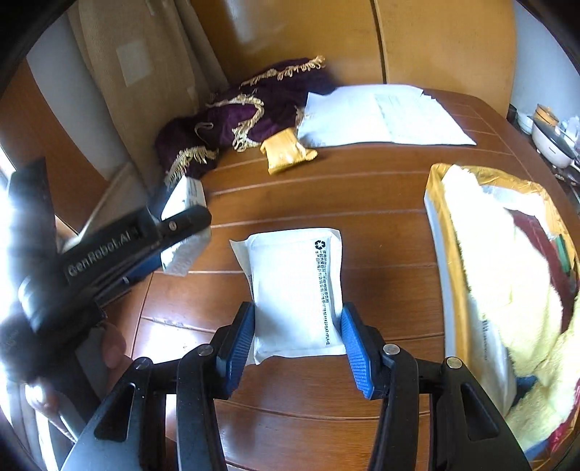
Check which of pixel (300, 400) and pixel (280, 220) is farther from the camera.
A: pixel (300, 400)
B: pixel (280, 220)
B
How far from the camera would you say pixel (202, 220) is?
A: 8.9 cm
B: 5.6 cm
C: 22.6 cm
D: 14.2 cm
D
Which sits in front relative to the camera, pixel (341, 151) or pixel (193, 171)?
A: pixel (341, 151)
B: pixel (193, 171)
A
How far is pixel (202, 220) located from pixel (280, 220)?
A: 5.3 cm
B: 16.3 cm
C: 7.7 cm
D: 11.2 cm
D
